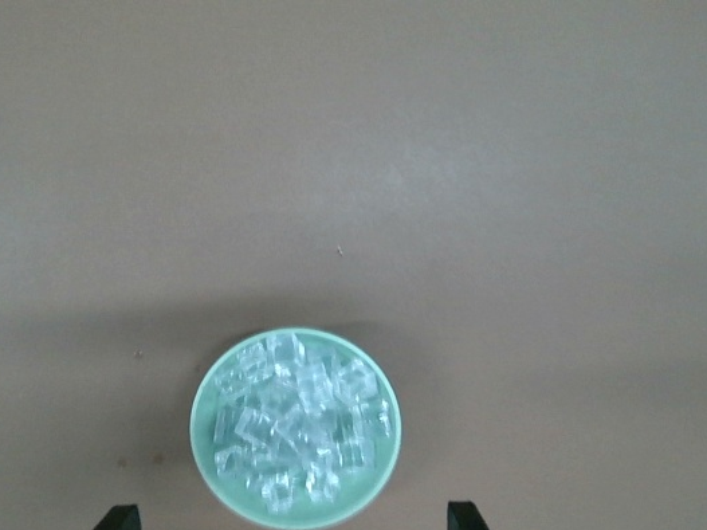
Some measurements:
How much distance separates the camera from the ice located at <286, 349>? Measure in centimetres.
approximately 33.3 cm

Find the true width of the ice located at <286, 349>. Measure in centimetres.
approximately 2.2 cm

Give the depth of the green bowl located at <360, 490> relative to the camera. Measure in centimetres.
approximately 34.4 cm

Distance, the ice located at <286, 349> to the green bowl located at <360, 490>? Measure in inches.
approximately 4.2 in

